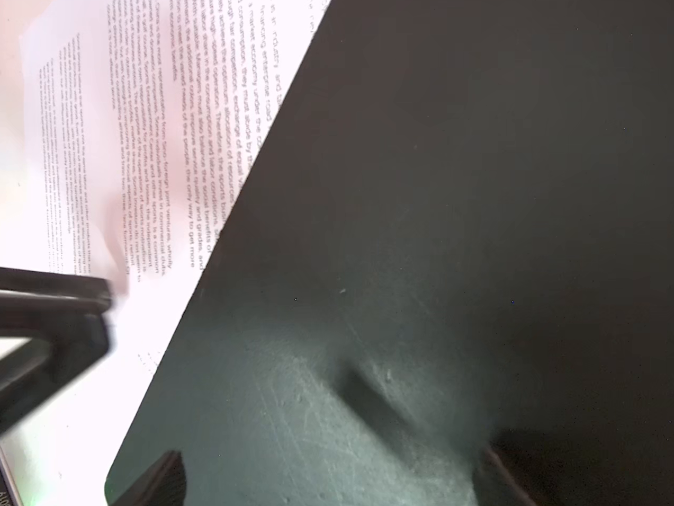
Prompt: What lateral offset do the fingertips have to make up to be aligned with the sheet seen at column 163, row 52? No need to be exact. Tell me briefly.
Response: Roughly 8 cm to the left for the sheet.

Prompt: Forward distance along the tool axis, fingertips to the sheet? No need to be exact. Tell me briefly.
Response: 14 cm more.

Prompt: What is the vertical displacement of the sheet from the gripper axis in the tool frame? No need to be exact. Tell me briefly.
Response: Target offset 10 cm up.

